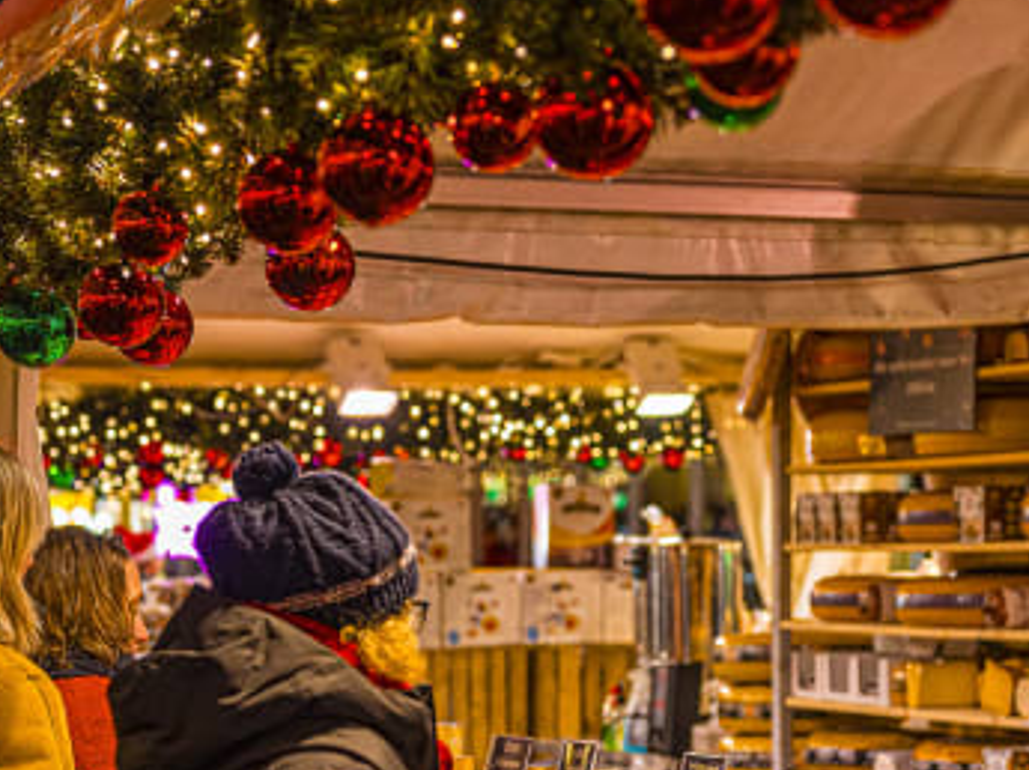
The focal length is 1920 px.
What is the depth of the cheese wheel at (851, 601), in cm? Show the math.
Edge pixels: (809, 598), (883, 599)
Real size ≈ 26.9 cm
Size in the image = √((883 - 809)² + (599 - 598)²) = 74 px
Depth = focal length × real size / size in the image = 1920 × 26.9 / 74 = 697.9 cm
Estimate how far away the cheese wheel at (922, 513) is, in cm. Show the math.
Edge pixels: (895, 516), (958, 516)
Real size ≈ 22.0 cm
Size in the image = 958 - 895 = 63 px
Depth = focal length × real size / size in the image = 1920 × 22.0 / 63 = 670.5 cm
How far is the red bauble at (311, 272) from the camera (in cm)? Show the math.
Edge pixels: (264, 272), (356, 272)
Real size ≈ 14.2 cm
Size in the image = 356 - 264 = 92 px
Depth = focal length × real size / size in the image = 1920 × 14.2 / 92 = 296.3 cm
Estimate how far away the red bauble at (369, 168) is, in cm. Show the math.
Edge pixels: (376, 110), (376, 227)
Real size ≈ 14.0 cm
Size in the image = 227 - 110 = 117 px
Depth = focal length × real size / size in the image = 1920 × 14.0 / 117 = 229.7 cm
